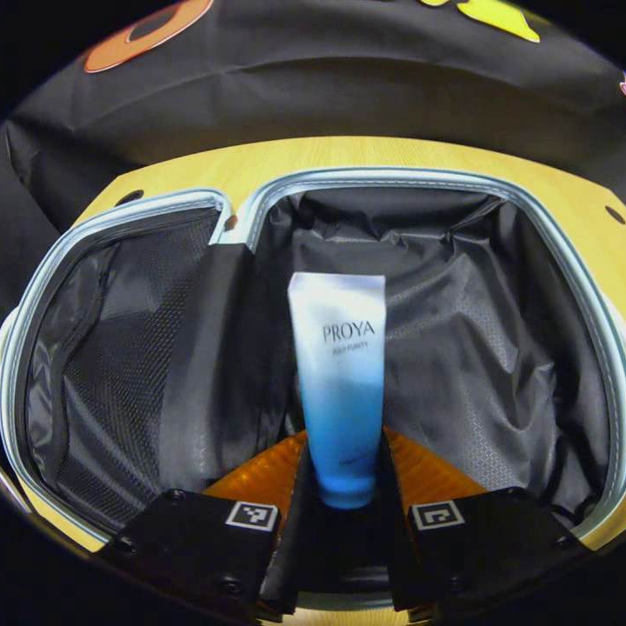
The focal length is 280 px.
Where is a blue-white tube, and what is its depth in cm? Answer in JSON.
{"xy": [331, 346], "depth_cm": 8.4}
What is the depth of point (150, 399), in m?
0.121
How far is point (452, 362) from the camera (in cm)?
18.2
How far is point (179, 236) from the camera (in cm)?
17.7
